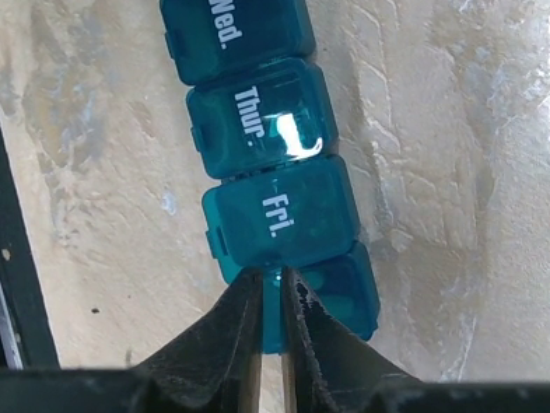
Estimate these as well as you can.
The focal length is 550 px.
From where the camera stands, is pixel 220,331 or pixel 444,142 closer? From the camera's viewpoint, the closer of pixel 220,331 and pixel 444,142 is pixel 220,331.
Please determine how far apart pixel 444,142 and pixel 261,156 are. As the crow flies, pixel 444,142 to pixel 261,156 is 0.055 metres.
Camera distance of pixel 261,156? The camera is separated from pixel 261,156 by 0.159 metres.
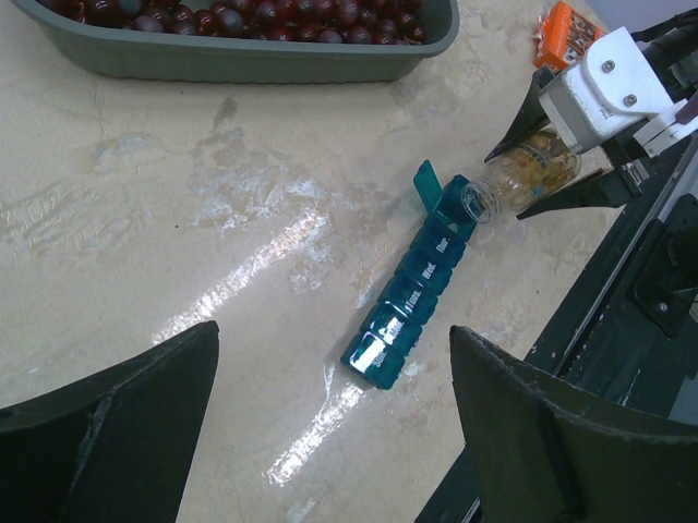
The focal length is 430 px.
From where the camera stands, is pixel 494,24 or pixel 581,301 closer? From the camera's viewpoint, the closer of pixel 494,24 and pixel 581,301 is pixel 581,301.
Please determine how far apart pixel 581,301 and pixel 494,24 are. As the crow flies, pixel 581,301 to pixel 494,24 is 0.338 metres.
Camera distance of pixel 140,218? The camera is separated from pixel 140,218 by 0.297 metres.
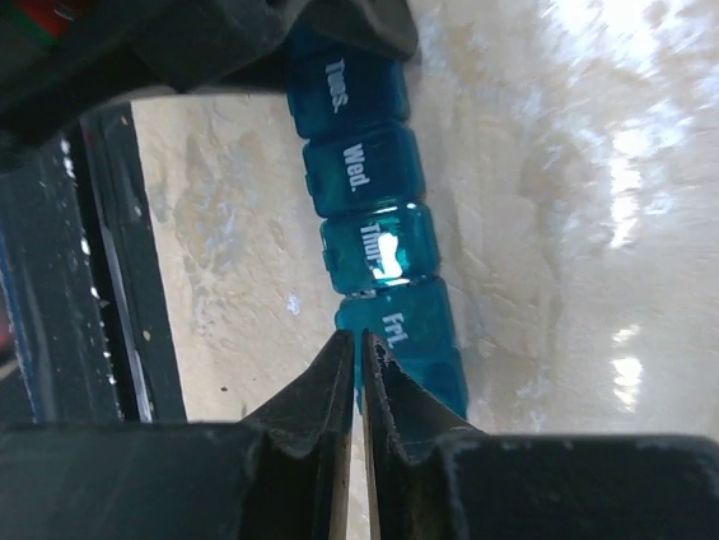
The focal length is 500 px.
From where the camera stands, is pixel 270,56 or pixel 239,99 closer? From the camera's viewpoint, the closer of pixel 270,56 and pixel 239,99 is pixel 270,56.
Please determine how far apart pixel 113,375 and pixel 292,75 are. As the crow flies, pixel 113,375 to pixel 292,75 is 0.185 metres.
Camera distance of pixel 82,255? The camera is separated from pixel 82,255 by 0.255 metres.
